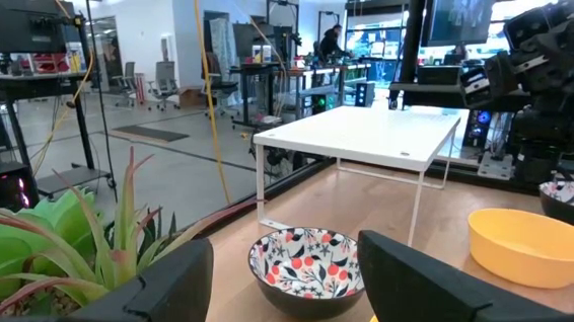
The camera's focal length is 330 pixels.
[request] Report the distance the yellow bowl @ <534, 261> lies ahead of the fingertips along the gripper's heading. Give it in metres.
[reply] About 0.190 metres, forward only.
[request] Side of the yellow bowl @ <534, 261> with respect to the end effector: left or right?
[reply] Right!
